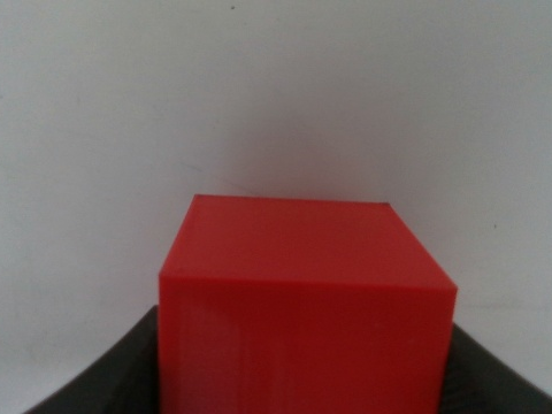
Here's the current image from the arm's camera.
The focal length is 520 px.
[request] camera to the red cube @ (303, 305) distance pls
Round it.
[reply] Depth: 8 centimeters.
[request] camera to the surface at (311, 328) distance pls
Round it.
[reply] Depth: 9 centimeters.
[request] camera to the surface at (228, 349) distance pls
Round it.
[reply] Depth: 9 centimeters.
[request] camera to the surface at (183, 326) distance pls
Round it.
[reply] Depth: 8 centimeters.
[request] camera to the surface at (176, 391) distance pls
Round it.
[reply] Depth: 9 centimeters.
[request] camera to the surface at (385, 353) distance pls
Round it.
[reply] Depth: 9 centimeters.
